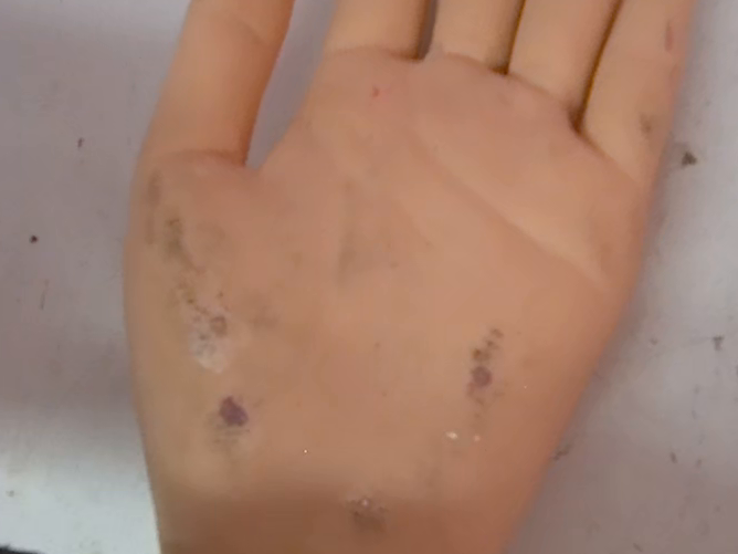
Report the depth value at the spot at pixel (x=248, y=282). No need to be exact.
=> Approximately 5 in.
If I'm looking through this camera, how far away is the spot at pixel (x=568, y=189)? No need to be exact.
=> Approximately 5 in.
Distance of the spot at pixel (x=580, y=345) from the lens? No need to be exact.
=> Approximately 5 in.
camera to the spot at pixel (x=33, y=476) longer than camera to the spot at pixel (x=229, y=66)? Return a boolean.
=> True
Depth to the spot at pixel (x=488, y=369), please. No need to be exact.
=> Approximately 4 in.
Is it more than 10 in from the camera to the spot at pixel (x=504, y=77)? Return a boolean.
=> False
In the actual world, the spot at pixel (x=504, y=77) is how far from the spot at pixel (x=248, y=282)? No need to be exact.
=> Approximately 2 in.
